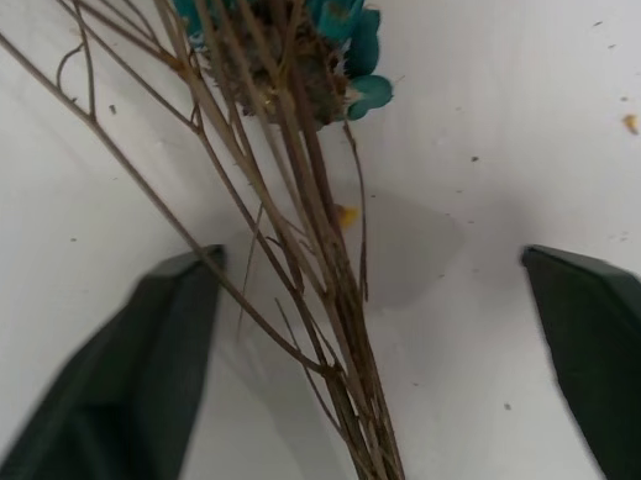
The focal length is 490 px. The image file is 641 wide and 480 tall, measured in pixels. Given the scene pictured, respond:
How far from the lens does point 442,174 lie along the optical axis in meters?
0.121

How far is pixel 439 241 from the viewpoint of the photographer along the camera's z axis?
0.121 metres

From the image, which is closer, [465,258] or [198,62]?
[198,62]

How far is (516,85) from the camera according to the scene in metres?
0.125

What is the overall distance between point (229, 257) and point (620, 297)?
7.7 cm

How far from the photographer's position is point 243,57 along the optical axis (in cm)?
9.0

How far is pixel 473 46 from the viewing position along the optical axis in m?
0.123

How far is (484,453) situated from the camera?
0.395 feet

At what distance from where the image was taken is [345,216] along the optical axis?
117mm

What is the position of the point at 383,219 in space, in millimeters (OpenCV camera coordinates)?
(15, -5, 119)

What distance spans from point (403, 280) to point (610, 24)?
9.2 cm

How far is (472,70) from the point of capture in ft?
0.403

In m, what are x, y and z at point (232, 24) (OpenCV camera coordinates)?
(-0.016, -0.041, 0.090)

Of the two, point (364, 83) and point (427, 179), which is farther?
point (427, 179)

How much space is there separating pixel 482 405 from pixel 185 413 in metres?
0.075

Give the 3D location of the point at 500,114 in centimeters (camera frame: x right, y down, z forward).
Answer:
(4.7, -3.3, 12.4)

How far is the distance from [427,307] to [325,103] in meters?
0.055

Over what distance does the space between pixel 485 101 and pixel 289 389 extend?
3.40 inches

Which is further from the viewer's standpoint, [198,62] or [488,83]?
[488,83]

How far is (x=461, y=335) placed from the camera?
0.120 meters

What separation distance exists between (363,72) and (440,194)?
0.038m
